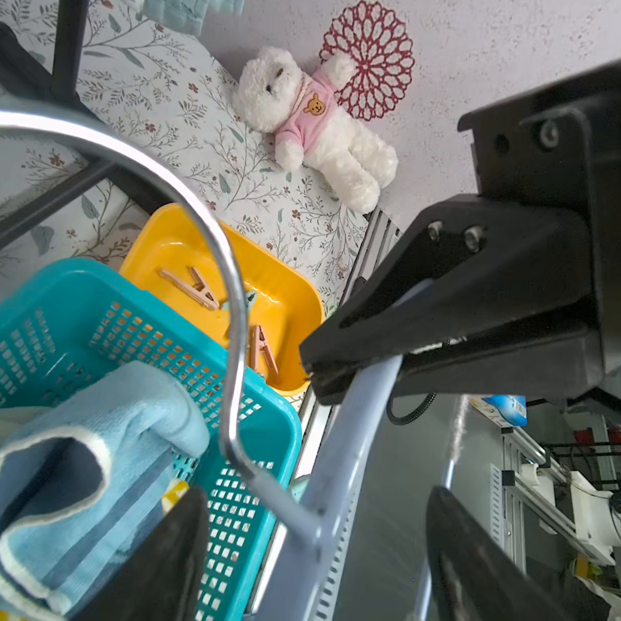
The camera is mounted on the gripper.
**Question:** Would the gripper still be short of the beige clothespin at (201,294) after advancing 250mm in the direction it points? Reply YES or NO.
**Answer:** YES

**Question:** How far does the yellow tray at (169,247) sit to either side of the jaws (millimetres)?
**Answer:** left by 189

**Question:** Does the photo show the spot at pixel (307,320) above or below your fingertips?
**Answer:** above

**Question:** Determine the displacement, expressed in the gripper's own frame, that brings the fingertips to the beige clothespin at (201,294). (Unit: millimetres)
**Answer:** left by 151, down by 92, forward by 329

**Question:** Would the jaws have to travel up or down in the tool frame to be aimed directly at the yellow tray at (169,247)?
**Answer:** down

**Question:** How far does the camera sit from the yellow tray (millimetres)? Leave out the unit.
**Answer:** 429

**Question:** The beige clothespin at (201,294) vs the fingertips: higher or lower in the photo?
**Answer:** higher

